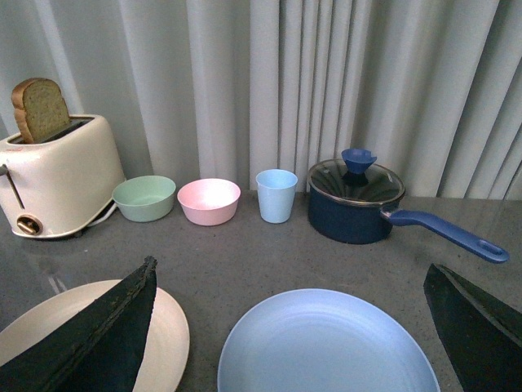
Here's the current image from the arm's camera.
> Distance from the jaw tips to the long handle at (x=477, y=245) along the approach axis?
Something like 0.253 m.
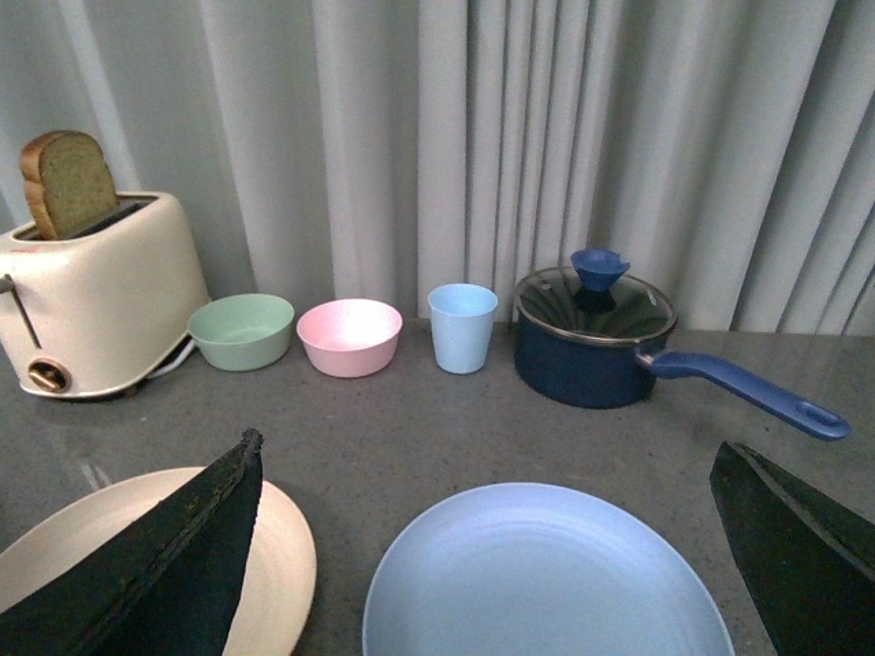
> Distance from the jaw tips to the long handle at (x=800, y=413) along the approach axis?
Something like 0.251 m.
